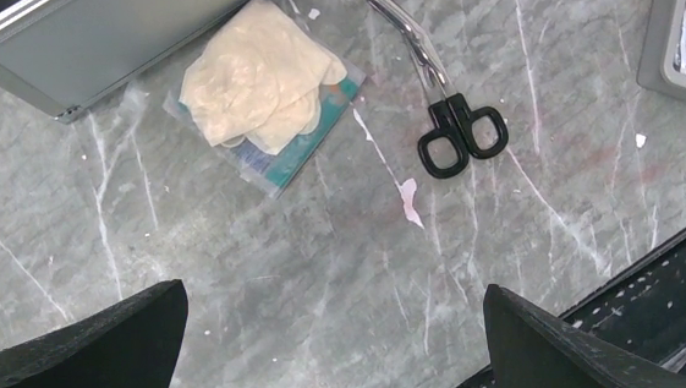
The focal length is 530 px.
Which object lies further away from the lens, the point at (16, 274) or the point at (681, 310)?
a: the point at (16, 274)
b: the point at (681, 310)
b: the point at (681, 310)
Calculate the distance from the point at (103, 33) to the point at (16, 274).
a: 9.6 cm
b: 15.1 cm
b: 15.1 cm
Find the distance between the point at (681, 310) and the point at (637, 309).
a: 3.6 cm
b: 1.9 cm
a: 3.6 cm
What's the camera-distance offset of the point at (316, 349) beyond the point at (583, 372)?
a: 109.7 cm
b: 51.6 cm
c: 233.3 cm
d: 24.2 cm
d: 24.2 cm
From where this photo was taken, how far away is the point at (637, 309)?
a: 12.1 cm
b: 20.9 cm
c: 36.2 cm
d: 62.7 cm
c: 36.2 cm
